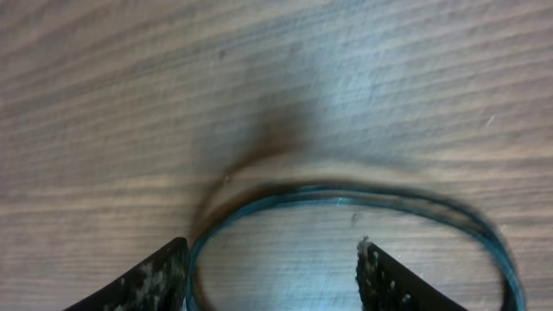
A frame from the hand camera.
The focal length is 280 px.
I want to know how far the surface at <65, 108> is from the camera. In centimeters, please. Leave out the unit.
14.9

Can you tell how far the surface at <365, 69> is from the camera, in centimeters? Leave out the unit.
13.7

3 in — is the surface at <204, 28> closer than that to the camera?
no

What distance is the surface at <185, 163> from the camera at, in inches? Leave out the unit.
5.9

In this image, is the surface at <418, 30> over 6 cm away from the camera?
yes

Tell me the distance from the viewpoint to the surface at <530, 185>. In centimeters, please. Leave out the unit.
14.0

